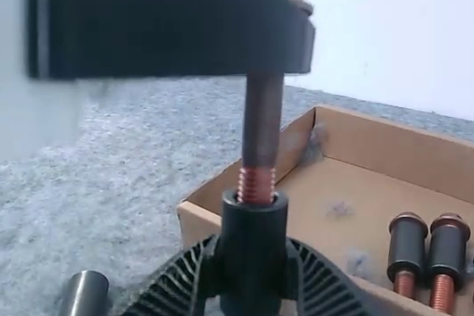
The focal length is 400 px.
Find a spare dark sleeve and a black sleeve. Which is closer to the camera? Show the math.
Spare dark sleeve: at (79, 306), depth ≈ 17.9 cm
Black sleeve: at (253, 251), depth ≈ 10.9 cm
Compare the depths: 10.9 < 17.9
Closer: black sleeve
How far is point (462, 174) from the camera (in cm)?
25.9
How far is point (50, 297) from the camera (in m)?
0.193
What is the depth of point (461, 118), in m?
0.385
